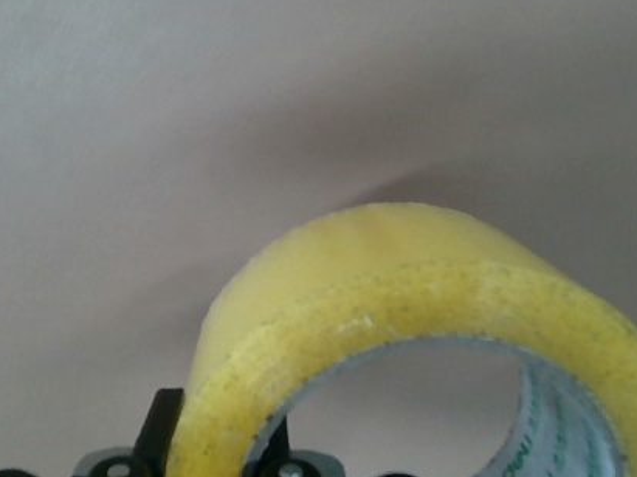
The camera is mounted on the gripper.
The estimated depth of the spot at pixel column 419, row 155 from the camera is 23.7cm.
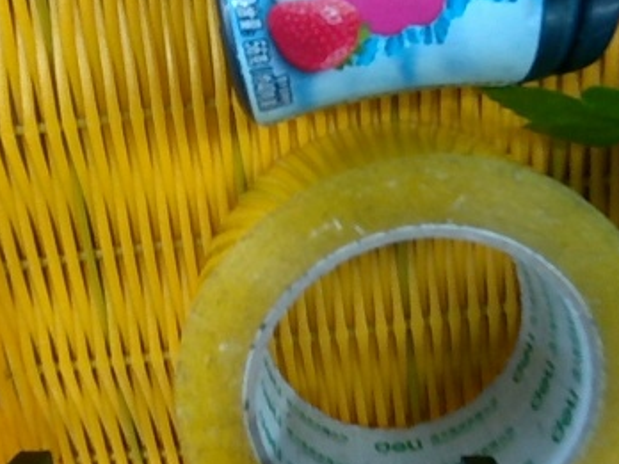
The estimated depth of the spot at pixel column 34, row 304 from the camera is 19.9cm.
